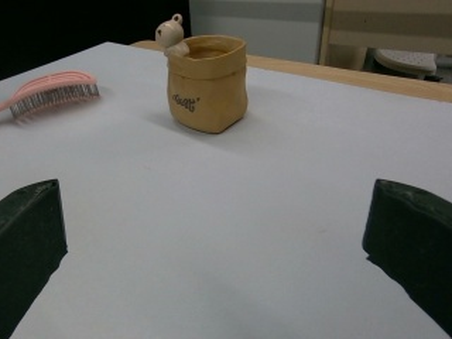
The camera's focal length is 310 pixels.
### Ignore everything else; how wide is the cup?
roughly 3.0 in

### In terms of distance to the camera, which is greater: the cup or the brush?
It's the brush.

